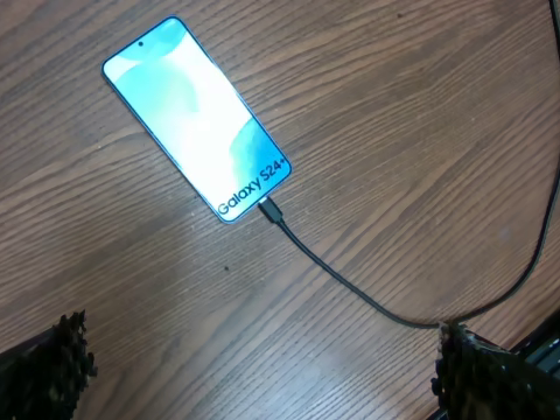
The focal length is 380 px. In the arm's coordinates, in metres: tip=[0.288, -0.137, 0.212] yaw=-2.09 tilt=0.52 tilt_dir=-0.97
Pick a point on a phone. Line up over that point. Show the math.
Phone: at (166, 77)
Spot straight below the gripper: (200, 252)
Offset right in the picture ≈ -0.029 m
Offset up in the picture ≈ 0.139 m
Picture right, in the arm's axes = (cos(yaw), sin(yaw)) = (cos(-2.09), sin(-2.09)) = (-0.496, -0.868)
Picture up, in the arm's axes = (-sin(yaw), cos(yaw)) = (0.868, -0.496)
Move = offset right × picture right + offset up × picture up = -0.029 × (-0.496, -0.868) + 0.139 × (0.868, -0.496) = (0.135, -0.044) m
New position = tip + move = (0.288, -0.137) + (0.135, -0.044) = (0.423, -0.181) m
Distance to move = √(0.135² + (-0.044)²) = 0.142 m
Lined up before the move (within 0.02 m)? 0.142 ≥ 0.02, so no
